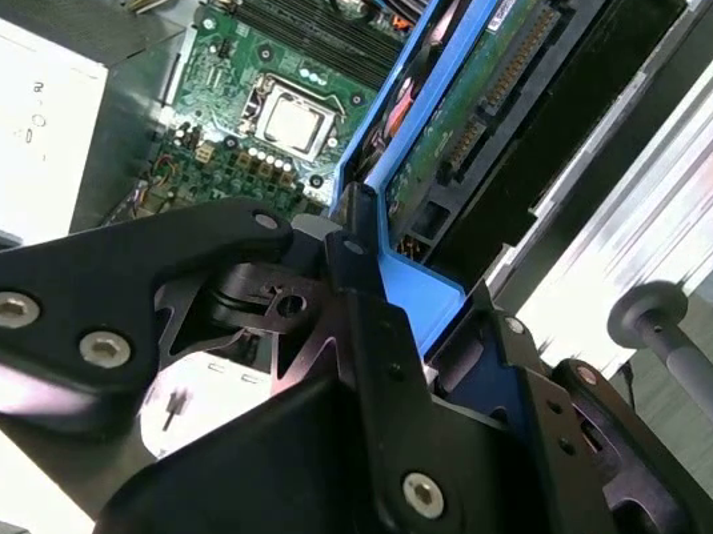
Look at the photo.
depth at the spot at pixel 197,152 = 16.3 inches.
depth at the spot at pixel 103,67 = 10.1 inches.
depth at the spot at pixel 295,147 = 16.4 inches.
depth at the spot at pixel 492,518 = 2.9 inches.
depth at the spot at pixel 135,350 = 2.8 inches.
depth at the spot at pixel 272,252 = 4.2 inches.
